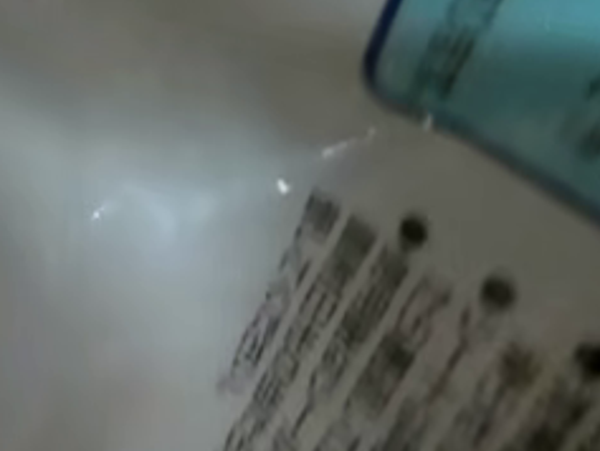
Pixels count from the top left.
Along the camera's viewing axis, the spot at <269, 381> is 2.7 in out.
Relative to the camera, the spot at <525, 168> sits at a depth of 2.4 in.
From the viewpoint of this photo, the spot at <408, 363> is 2.5 in away.
